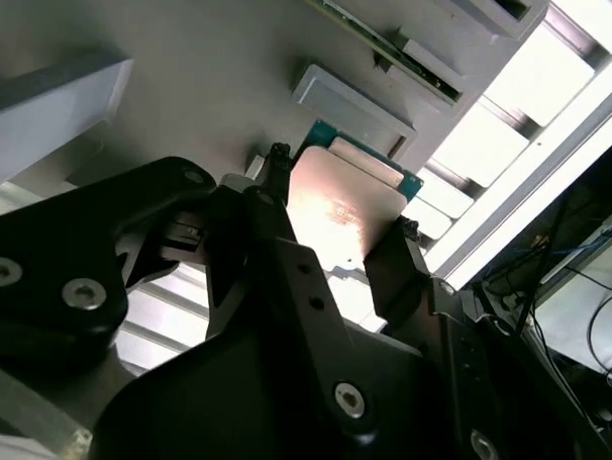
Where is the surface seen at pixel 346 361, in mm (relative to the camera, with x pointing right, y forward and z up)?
(7, 69, -22)

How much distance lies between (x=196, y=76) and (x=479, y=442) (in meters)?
0.174

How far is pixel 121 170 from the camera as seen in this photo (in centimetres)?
20.5

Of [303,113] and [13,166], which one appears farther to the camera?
[303,113]

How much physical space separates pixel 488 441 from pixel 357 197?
0.088 metres

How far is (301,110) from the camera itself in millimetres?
187

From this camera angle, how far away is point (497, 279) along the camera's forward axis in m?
1.207

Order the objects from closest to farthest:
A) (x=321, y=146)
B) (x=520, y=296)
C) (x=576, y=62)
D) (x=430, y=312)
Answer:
(x=430, y=312) → (x=321, y=146) → (x=576, y=62) → (x=520, y=296)

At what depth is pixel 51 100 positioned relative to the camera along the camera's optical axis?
0.129 meters

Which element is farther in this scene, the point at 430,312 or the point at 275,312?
the point at 430,312

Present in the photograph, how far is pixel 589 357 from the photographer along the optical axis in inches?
51.61

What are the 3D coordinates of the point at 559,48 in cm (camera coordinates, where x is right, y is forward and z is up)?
(11.4, 17.8, 8.2)

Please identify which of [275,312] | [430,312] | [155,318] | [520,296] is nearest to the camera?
[275,312]

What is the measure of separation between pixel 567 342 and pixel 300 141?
142.7 cm

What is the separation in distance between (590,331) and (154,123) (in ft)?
4.835

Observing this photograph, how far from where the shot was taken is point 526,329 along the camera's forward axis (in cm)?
110.0

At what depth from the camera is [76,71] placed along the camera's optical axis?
0.477 ft

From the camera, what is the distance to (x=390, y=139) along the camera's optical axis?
18.4 cm

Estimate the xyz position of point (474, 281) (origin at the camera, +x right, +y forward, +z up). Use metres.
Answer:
(0.508, 1.206, -0.156)

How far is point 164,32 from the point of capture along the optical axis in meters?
0.171

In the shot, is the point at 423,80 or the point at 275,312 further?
the point at 423,80

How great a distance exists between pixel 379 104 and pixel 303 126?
36 millimetres

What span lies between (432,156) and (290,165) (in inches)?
3.98
